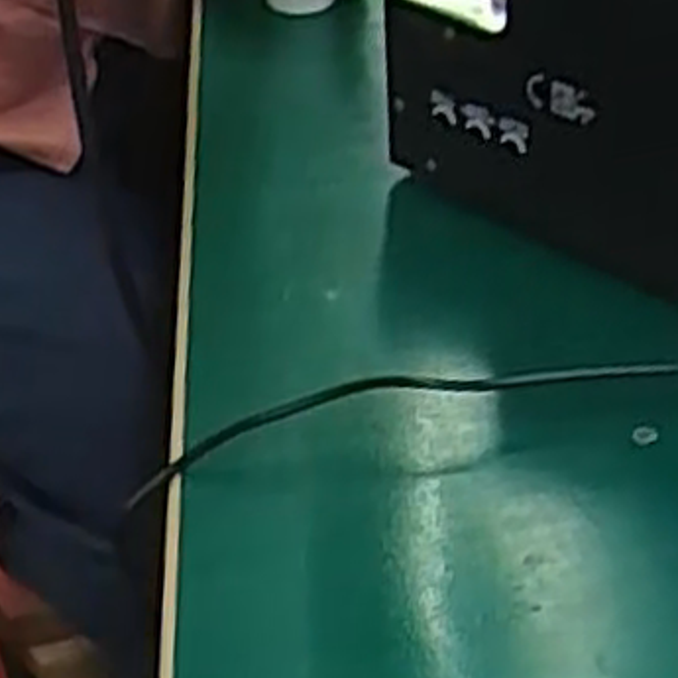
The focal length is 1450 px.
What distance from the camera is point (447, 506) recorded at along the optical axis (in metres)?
0.467

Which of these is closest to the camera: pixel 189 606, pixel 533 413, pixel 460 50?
pixel 189 606

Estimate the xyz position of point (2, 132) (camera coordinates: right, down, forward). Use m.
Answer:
(-0.181, -0.110, 0.819)

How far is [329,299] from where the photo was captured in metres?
0.556

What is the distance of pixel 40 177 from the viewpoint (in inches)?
32.71

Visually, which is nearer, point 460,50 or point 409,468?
point 409,468

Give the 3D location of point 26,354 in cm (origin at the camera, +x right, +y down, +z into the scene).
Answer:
(-15.7, 0.9, 75.0)

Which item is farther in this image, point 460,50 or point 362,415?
point 460,50

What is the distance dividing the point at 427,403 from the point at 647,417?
7.5 centimetres

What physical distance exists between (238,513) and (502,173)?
0.587 feet

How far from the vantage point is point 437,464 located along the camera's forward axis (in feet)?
1.606

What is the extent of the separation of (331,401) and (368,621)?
8.6cm

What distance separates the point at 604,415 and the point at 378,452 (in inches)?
3.06

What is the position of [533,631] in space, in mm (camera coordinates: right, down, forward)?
(58, 88, 427)

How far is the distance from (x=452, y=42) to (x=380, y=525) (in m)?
0.195

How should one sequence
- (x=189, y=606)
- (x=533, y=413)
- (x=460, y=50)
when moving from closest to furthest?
(x=189, y=606)
(x=533, y=413)
(x=460, y=50)

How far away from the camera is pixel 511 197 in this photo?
56.5 centimetres

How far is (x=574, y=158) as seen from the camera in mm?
538

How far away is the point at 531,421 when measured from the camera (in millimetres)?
487

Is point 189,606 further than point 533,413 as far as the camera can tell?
No

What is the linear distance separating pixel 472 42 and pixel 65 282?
12.03 inches

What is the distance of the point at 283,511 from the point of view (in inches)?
18.52

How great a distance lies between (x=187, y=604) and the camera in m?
0.443
